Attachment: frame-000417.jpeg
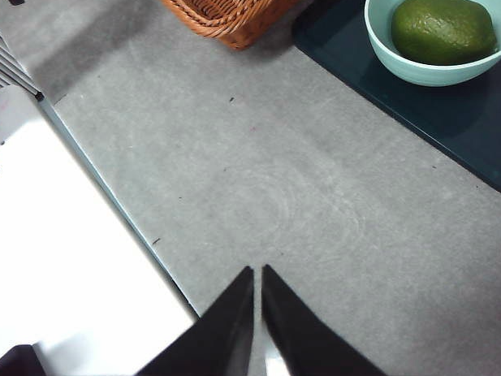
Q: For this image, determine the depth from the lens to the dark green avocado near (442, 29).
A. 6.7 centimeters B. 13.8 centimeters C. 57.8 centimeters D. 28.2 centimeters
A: D. 28.2 centimeters
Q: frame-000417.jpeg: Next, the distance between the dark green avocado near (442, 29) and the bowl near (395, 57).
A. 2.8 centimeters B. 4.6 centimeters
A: B. 4.6 centimeters
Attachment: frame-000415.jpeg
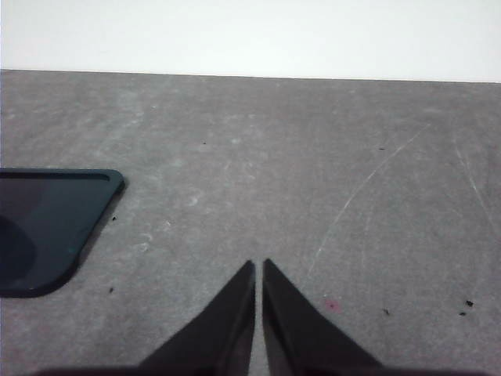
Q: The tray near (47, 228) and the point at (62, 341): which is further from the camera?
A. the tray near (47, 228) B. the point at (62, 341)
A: A. the tray near (47, 228)
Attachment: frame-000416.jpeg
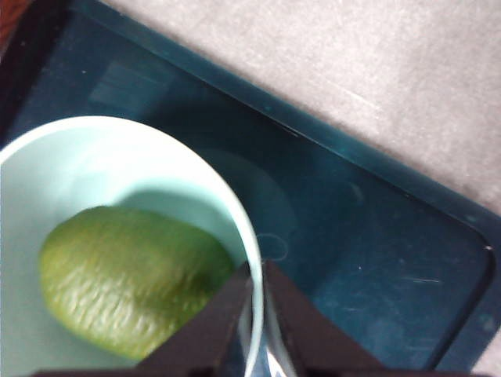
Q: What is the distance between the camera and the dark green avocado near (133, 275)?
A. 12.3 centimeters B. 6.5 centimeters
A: A. 12.3 centimeters
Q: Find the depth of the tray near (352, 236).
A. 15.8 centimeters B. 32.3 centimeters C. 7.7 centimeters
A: A. 15.8 centimeters
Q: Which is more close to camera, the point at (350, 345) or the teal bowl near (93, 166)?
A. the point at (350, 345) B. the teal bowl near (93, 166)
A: A. the point at (350, 345)
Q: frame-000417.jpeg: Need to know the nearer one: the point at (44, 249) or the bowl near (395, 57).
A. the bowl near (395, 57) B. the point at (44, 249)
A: A. the bowl near (395, 57)
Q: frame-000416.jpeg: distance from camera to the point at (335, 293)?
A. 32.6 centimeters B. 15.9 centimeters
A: B. 15.9 centimeters
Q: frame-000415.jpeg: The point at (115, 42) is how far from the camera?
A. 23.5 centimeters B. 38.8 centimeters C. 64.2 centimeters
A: C. 64.2 centimeters
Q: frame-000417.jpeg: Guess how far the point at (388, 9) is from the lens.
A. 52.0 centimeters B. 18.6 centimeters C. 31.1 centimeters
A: C. 31.1 centimeters
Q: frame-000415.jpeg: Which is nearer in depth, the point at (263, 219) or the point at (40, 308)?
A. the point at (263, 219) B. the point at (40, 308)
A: B. the point at (40, 308)
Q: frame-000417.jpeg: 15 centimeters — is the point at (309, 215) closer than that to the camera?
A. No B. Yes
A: A. No
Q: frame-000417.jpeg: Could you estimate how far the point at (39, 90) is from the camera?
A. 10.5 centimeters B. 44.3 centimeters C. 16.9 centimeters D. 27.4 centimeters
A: B. 44.3 centimeters
